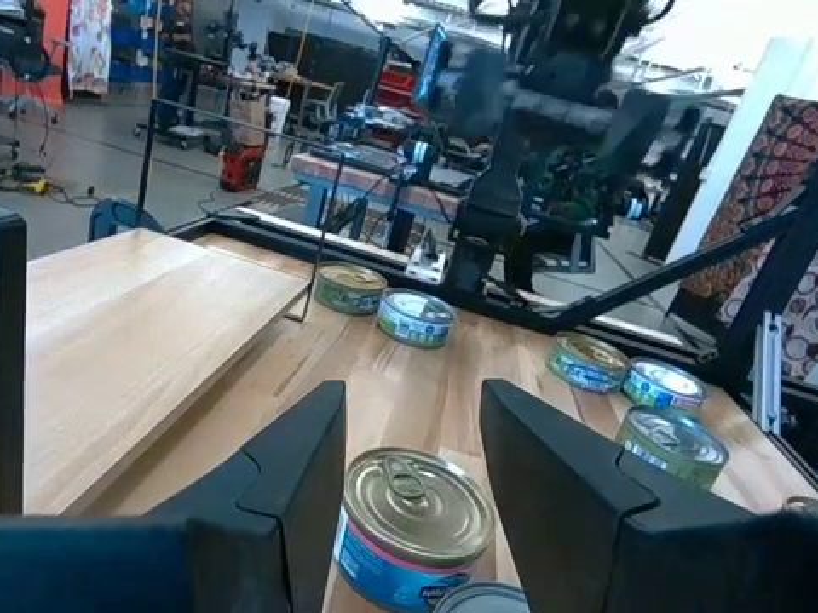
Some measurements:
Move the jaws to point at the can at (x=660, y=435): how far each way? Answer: 23.9 cm right and 20.6 cm down, then it's aligned.
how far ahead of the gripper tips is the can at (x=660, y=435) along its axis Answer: About 31.3 cm, forward only.
